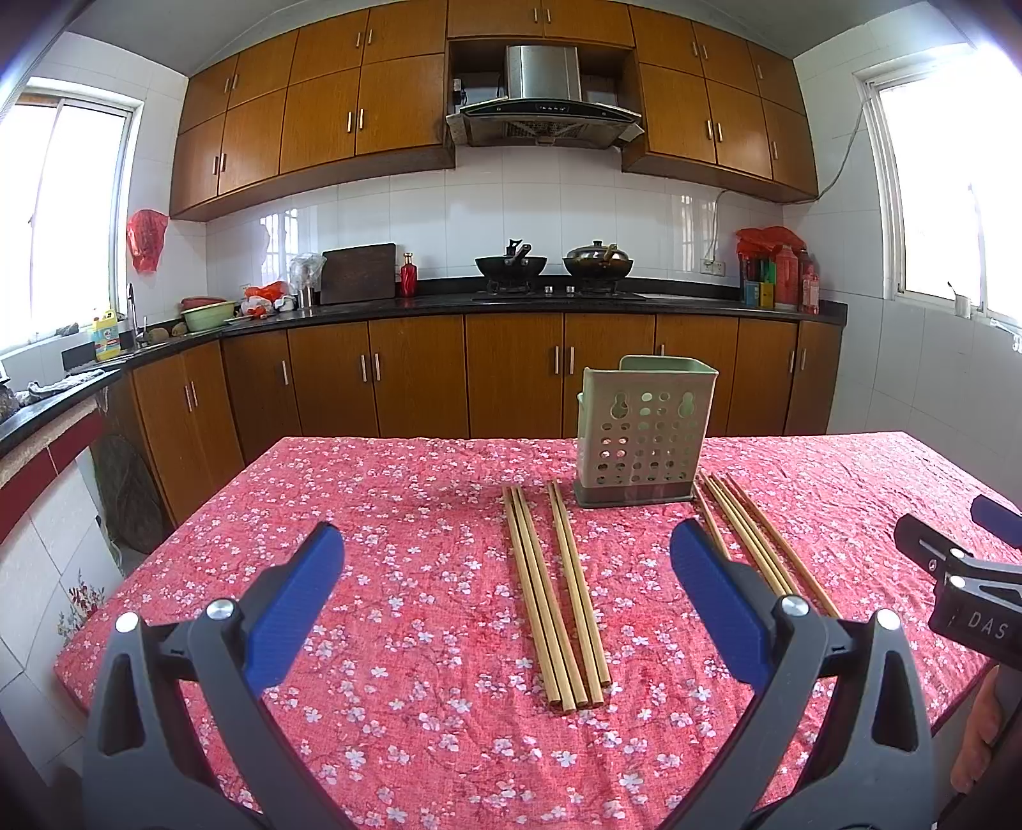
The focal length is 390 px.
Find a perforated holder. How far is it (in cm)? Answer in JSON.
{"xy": [644, 413], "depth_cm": 35.5}
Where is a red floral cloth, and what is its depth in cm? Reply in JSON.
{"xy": [413, 704], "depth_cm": 18.0}
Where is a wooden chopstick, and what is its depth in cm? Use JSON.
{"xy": [587, 649], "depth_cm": 21.7}
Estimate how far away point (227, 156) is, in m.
1.290
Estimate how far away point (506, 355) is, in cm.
150.7
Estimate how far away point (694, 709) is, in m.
0.165
